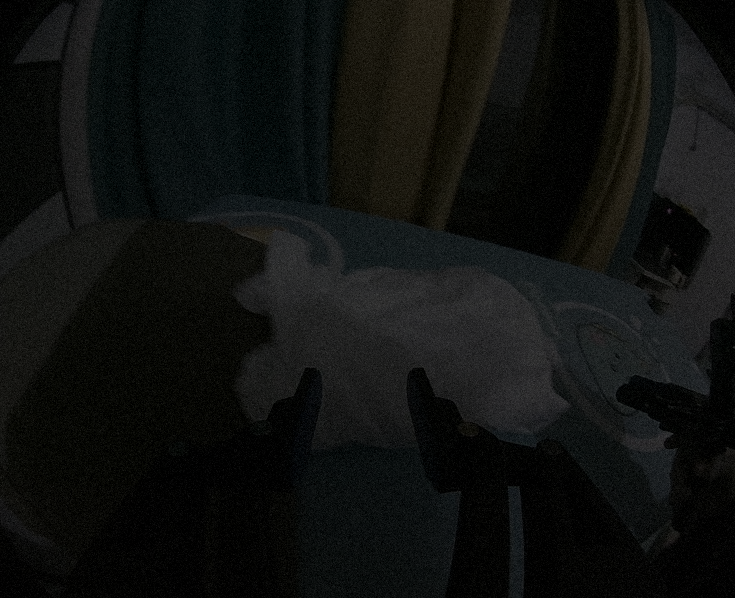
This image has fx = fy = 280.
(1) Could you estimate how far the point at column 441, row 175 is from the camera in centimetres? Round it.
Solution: 52
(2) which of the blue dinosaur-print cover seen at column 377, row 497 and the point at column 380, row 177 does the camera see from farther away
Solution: point at column 380, row 177
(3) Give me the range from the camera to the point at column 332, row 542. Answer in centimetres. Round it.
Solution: 14
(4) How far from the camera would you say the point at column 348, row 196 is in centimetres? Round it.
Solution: 59
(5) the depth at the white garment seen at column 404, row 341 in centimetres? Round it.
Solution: 21
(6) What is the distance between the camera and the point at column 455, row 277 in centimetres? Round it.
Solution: 30
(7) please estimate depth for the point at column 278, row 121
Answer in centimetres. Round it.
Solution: 43
